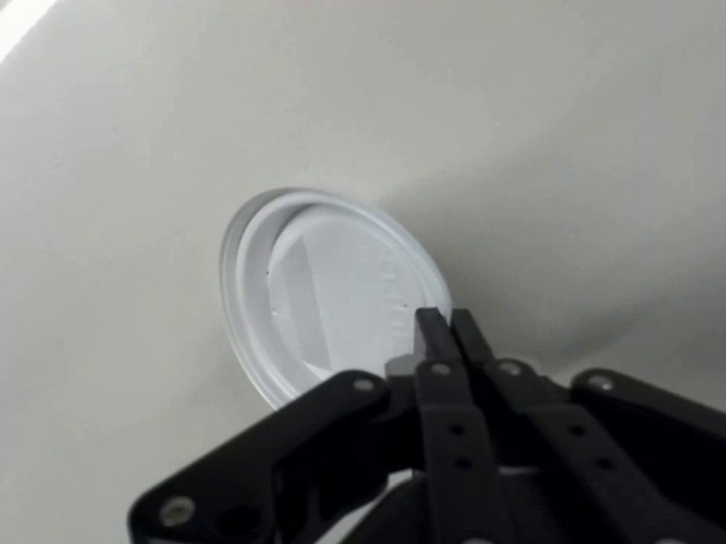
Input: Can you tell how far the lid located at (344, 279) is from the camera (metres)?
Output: 0.192 metres
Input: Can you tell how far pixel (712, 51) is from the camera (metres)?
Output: 0.207 metres
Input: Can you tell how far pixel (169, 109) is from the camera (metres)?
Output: 0.229 metres
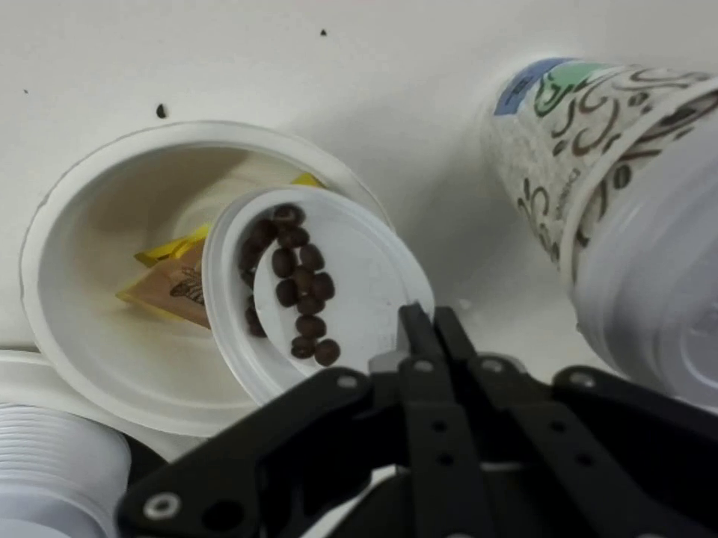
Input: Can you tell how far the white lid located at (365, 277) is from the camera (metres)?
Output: 0.186 metres
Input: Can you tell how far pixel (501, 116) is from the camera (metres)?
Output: 0.237 metres
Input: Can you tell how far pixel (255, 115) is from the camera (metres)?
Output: 0.242 metres
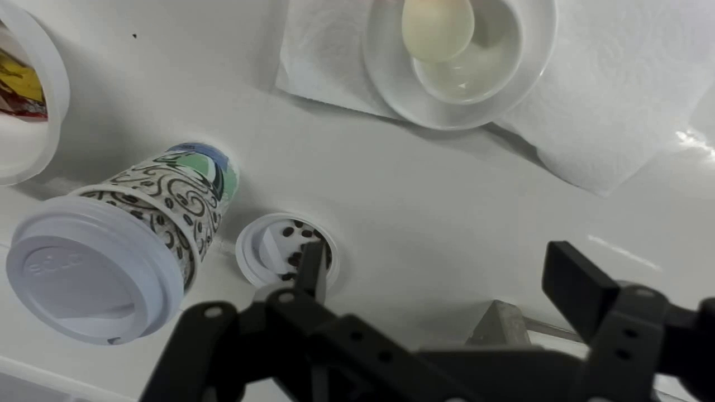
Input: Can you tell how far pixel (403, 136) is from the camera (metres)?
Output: 0.314 metres
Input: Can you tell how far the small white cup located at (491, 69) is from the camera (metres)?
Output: 0.258 metres
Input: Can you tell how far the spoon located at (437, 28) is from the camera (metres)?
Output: 0.207 metres
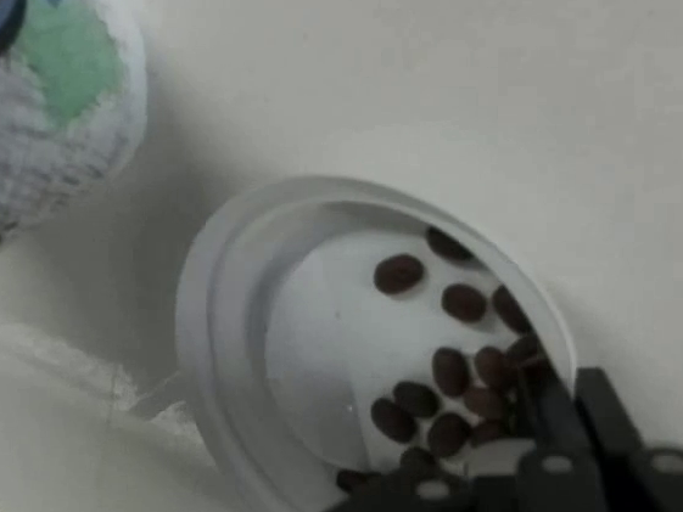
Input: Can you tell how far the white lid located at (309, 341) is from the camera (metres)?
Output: 0.200 metres
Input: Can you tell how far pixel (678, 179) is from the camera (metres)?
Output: 0.161 metres
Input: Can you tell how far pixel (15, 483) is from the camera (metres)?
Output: 0.264 metres
